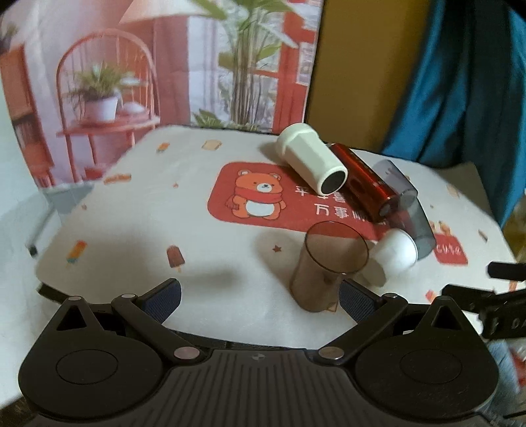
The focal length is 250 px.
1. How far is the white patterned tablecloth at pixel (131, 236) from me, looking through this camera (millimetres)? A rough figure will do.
331
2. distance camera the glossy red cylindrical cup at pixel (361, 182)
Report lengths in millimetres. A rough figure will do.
406
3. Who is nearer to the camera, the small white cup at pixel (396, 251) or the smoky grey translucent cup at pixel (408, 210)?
small white cup
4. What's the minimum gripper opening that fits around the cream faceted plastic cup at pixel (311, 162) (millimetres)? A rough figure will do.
75
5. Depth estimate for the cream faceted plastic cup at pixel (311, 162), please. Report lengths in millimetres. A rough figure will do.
408
